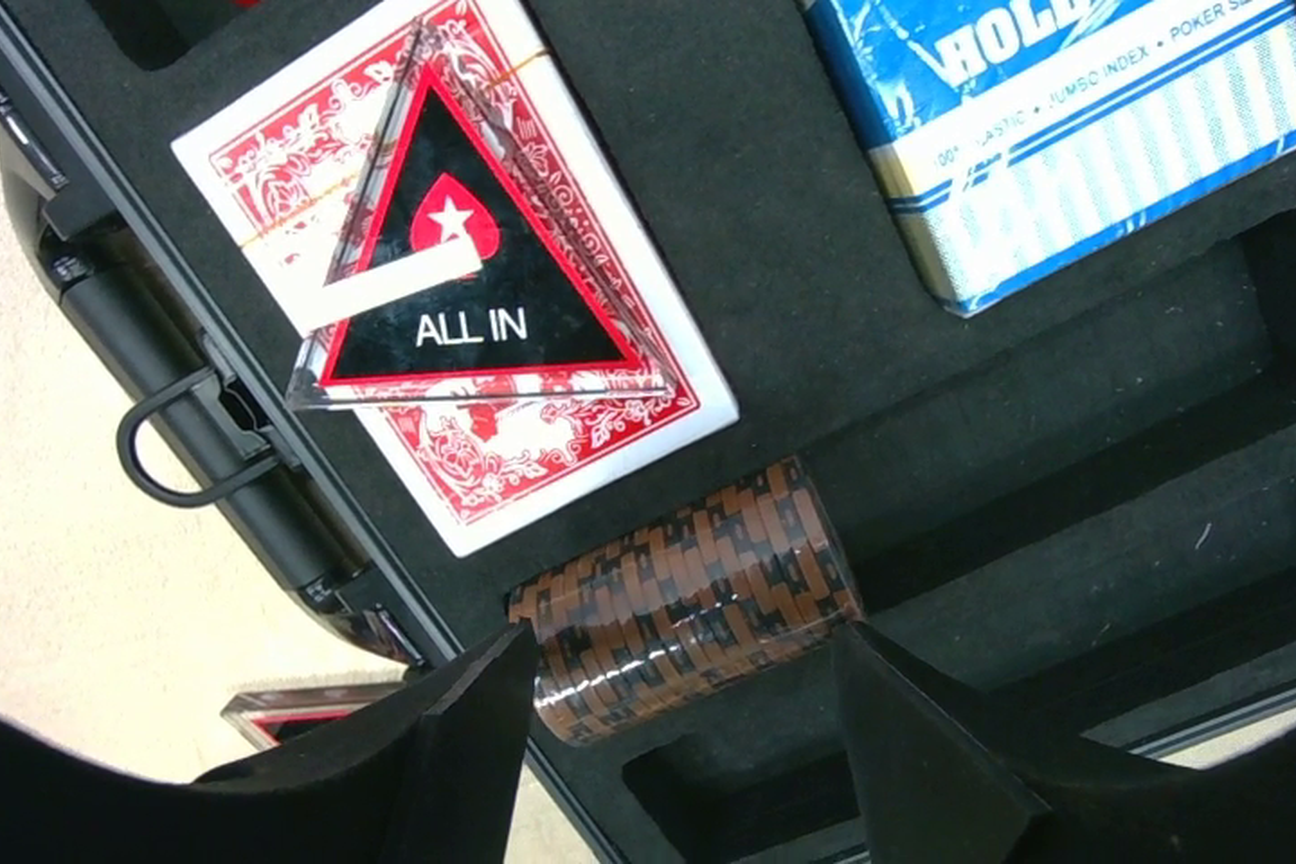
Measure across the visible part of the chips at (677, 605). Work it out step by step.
Actual size ≈ 3.5 cm
Edges: (642, 530), (718, 690)
Size in pixels = √((718 − 642)² + (690 − 530)²) = 177 px
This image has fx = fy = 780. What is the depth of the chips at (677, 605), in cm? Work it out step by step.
Distance from the camera = focal length × actual size ÷ size in pixels = 780 × 3.5 ÷ 177 = 15.4 cm
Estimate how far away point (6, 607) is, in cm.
23.4
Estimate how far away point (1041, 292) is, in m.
0.143
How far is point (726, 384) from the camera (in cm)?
14.7
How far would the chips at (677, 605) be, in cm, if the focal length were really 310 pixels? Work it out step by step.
Distance from the camera = focal length × actual size ÷ size in pixels = 310 × 3.5 ÷ 177 = 6.1 cm
